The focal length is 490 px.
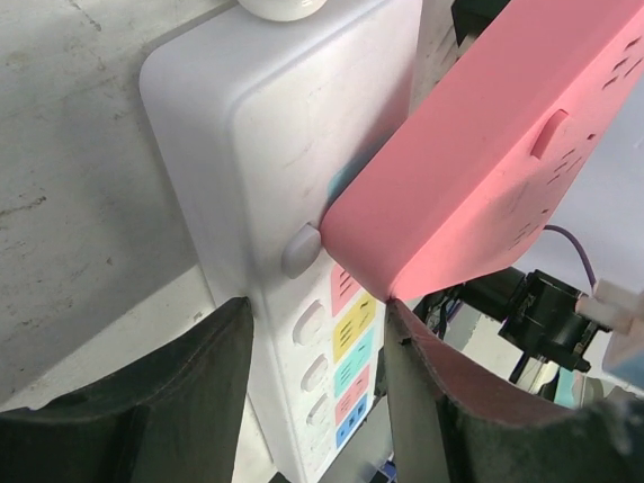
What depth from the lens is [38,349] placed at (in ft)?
0.403

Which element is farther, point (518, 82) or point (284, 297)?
point (284, 297)

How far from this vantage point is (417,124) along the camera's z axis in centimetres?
13.6

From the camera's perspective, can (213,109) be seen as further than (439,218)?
No

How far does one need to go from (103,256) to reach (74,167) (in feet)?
0.089

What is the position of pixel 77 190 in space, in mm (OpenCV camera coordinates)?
(-55, -11, 111)

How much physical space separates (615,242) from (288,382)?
72.5 centimetres

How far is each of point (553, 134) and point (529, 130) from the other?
0.012 metres

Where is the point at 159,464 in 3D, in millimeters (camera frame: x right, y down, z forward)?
(-24, 32, 70)

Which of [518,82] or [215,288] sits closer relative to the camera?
[518,82]

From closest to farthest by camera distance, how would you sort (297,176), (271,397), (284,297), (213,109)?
1. (213,109)
2. (297,176)
3. (284,297)
4. (271,397)

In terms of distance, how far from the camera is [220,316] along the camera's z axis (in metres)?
0.122

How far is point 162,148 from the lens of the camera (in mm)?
118

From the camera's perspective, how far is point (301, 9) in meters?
0.105

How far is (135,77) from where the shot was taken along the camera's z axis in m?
0.109

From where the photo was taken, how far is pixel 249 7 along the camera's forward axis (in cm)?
10.5

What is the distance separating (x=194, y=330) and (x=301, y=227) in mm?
42

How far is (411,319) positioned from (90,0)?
0.096m

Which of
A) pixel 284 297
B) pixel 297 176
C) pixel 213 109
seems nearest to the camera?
pixel 213 109

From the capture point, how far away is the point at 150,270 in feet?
0.466

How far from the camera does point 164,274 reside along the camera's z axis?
14.8cm

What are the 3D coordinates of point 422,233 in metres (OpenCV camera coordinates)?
(0.027, -0.002, 0.131)
